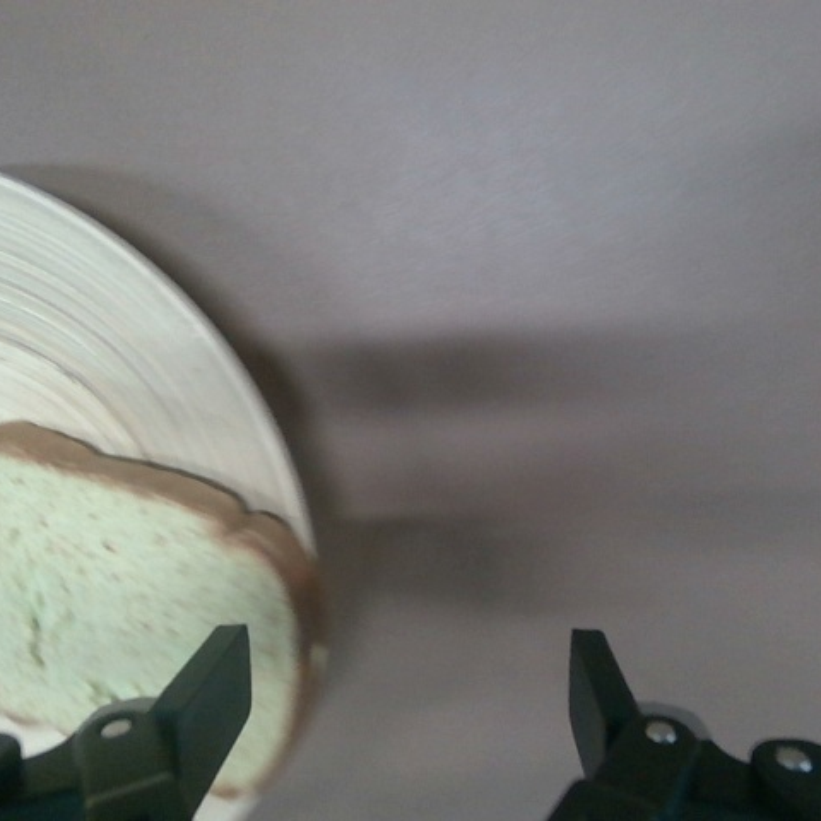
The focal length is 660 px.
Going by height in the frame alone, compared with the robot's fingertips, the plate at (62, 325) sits higher.
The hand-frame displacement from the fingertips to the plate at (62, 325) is 5.2 inches left, 3.2 inches up and 3.3 inches forward.
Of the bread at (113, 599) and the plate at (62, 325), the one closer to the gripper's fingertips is the bread.
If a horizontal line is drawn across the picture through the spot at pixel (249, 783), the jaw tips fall above it.
